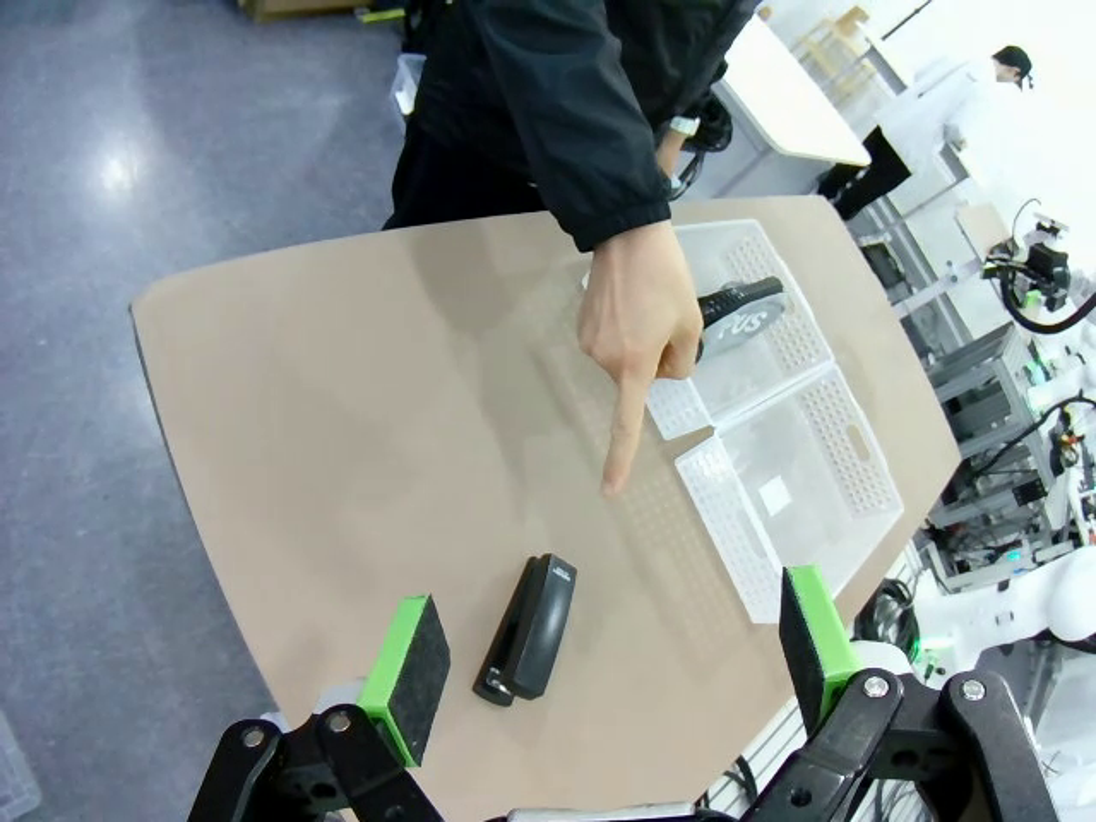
Q: Tell me how far into the scene the black stapler sits, measured from the camera. Tell me briefly.
A: Measured from the camera, the black stapler is 40.6 cm away.
Q: In the real world, how long is the black stapler? Tell me briefly.
A: A ruler laid along the black stapler would read about 12.0 cm.
